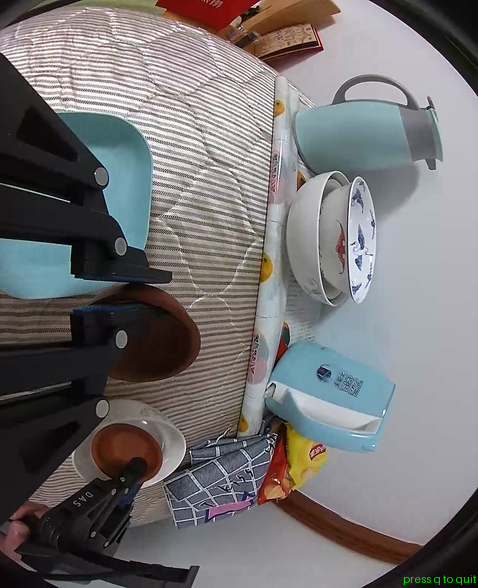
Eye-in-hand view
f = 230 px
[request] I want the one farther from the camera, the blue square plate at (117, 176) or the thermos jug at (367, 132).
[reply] the thermos jug
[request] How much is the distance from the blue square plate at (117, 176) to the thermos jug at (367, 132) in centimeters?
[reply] 31.9 centimetres
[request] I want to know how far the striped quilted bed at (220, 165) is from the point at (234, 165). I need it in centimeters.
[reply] 2.0 centimetres
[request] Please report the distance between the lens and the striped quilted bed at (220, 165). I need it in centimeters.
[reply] 23.3 centimetres
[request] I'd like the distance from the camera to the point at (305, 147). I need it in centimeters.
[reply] 28.8 centimetres
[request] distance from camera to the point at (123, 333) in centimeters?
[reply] 7.6 centimetres
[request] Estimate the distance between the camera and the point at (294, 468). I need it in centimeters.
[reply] 33.0 centimetres
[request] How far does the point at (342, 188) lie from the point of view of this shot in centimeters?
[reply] 23.4 centimetres
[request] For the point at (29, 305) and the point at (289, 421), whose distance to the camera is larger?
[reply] the point at (289, 421)
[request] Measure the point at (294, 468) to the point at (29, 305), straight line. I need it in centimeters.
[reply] 50.0 centimetres
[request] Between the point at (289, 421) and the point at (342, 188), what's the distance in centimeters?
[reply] 30.7 centimetres
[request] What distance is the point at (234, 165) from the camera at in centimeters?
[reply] 24.3 centimetres
